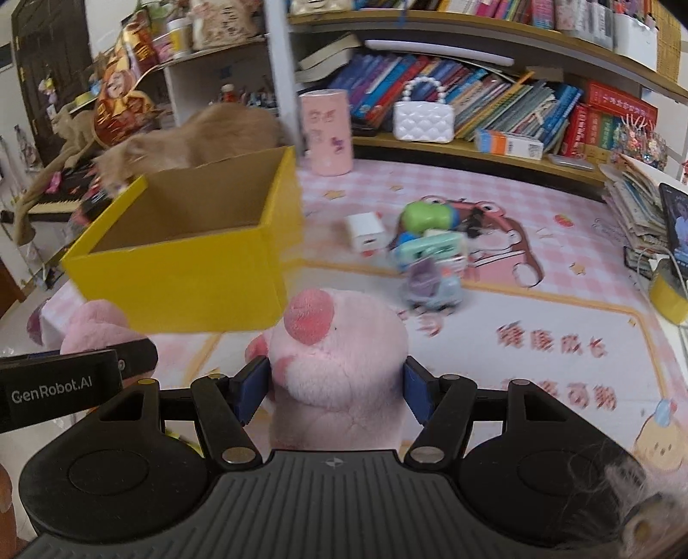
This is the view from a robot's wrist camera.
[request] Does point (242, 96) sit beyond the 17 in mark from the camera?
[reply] yes
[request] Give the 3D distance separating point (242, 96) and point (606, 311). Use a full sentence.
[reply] Point (606, 311) lies at a distance from point (242, 96) of about 1016 mm.
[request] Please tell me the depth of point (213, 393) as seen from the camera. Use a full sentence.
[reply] From where the picture was taken, point (213, 393) is about 82 mm away.
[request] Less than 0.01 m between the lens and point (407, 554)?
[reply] no
